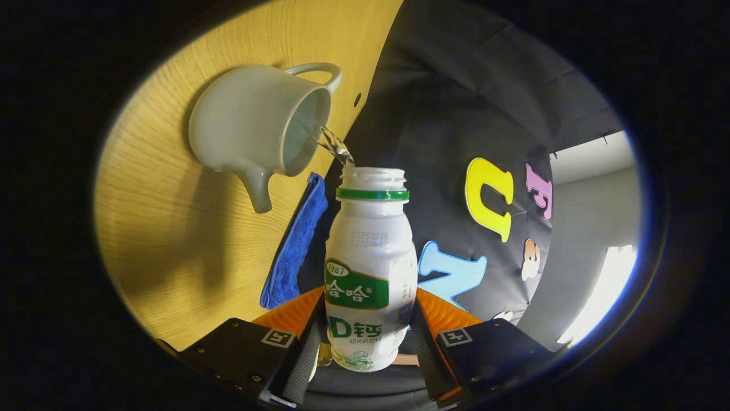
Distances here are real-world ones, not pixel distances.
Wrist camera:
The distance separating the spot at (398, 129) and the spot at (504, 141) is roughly 46.8 cm.
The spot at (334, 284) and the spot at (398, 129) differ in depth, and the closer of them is the spot at (334, 284).
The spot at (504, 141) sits 54.9 cm from the camera.
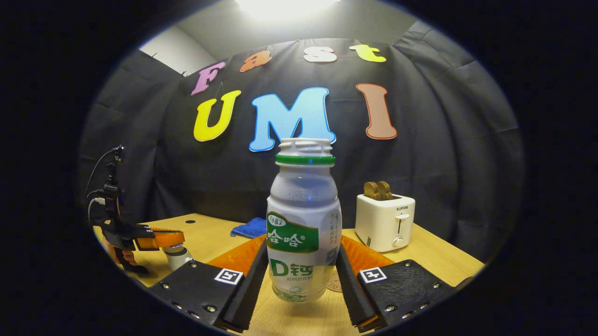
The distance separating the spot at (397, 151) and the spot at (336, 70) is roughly 52.7 cm.
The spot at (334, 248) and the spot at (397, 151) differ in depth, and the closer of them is the spot at (334, 248).
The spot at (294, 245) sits 7.9 cm from the camera.
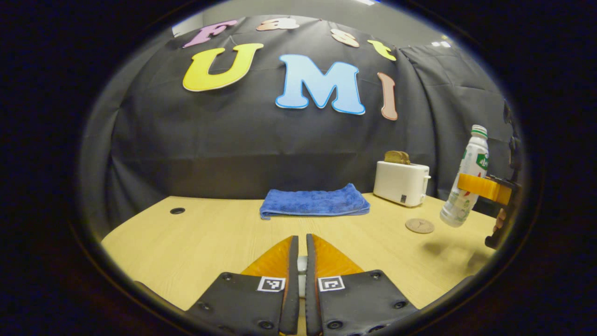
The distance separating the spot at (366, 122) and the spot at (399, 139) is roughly 22.9 cm.
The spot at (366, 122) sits 55.9 cm from the camera.
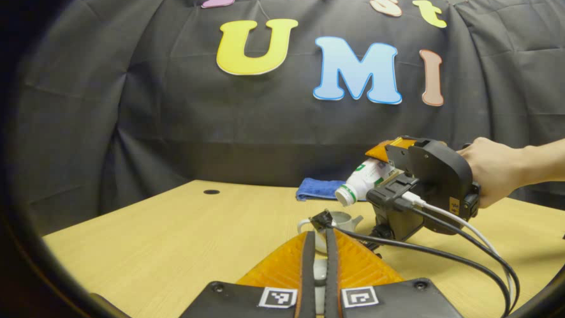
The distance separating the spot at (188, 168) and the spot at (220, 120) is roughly 27.9 cm.
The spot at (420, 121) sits 70.1 cm from the camera.
